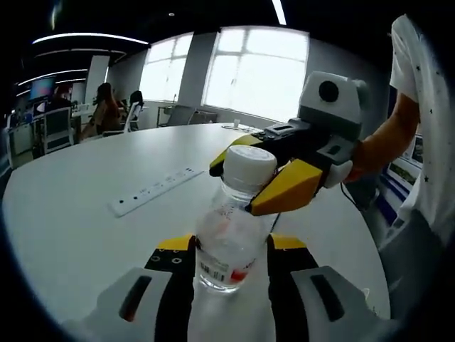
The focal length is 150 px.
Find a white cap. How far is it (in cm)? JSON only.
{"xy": [249, 164], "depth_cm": 8.3}
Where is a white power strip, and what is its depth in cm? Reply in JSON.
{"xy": [153, 191], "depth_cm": 31.0}
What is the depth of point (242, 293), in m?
0.148
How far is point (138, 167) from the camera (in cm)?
39.2
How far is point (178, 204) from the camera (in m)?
0.292
